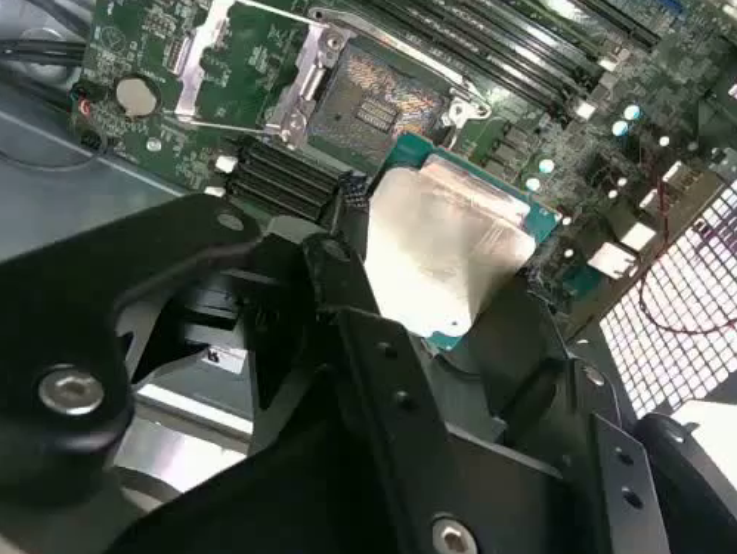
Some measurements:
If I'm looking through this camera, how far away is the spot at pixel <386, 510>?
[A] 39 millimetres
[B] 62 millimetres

[B]

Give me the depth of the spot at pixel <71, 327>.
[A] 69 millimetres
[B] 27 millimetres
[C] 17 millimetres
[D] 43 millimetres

[A]

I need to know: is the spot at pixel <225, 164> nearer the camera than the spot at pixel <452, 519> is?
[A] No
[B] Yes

[A]

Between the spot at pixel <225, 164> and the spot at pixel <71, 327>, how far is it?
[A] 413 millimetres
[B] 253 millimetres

[B]

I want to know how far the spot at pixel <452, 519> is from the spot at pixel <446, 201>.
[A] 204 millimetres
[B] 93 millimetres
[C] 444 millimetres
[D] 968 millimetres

[B]

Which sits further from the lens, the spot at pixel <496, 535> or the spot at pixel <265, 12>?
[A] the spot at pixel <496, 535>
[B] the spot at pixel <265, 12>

[B]

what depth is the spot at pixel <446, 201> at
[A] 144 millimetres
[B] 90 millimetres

[A]

